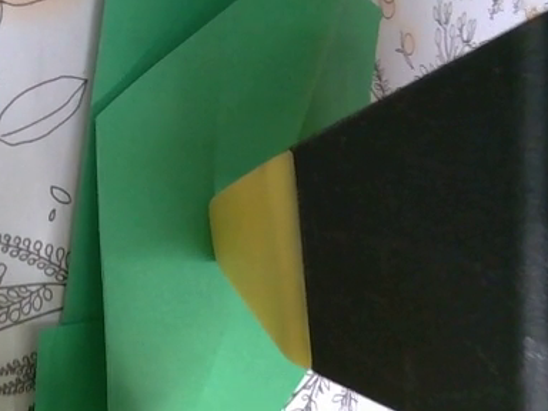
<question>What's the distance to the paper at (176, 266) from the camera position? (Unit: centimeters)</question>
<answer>11.7</answer>
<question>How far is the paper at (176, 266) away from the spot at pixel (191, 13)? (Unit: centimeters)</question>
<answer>5.4</answer>
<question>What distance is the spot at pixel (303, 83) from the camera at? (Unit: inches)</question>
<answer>5.6</answer>
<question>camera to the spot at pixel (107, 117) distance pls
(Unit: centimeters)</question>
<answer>10.5</answer>
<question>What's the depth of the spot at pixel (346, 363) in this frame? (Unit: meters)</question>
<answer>0.085</answer>
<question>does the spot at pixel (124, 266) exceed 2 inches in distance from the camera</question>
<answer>yes</answer>
